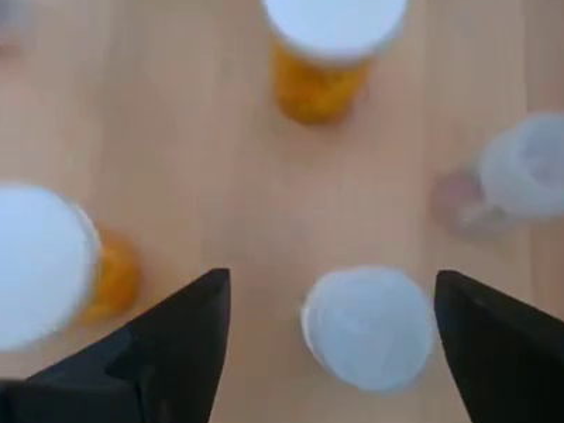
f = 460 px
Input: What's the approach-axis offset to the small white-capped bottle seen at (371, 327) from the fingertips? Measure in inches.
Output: 0.3
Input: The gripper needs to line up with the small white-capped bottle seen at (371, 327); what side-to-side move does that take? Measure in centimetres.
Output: 1.1 to the right
